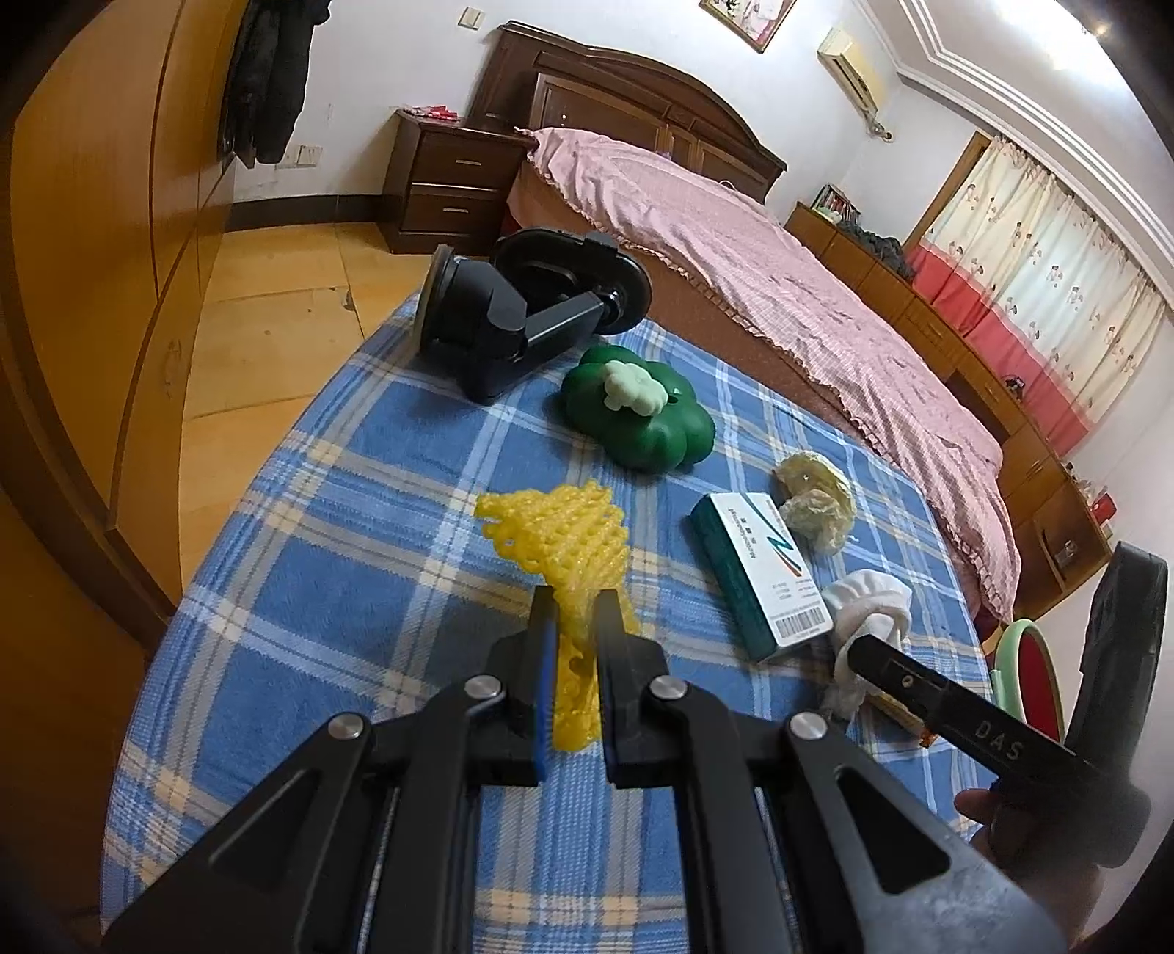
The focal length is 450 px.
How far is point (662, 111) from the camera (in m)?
1.63
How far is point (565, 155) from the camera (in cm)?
126.0
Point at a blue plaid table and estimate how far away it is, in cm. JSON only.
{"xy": [353, 558], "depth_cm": 15.3}
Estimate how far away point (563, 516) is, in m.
0.14
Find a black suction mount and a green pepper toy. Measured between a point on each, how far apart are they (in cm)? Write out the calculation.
Black suction mount: at (514, 309), depth ≈ 21.5 cm
Green pepper toy: at (639, 419), depth ≈ 23.0 cm
Offset in the image plane ≈ 8.4 cm
Depth offset = 23.0 − 21.5 = 1.5 cm
Distance = √(offset in the image plane² + depth offset²) = √(8.4² + 1.5²) = 8.5 cm
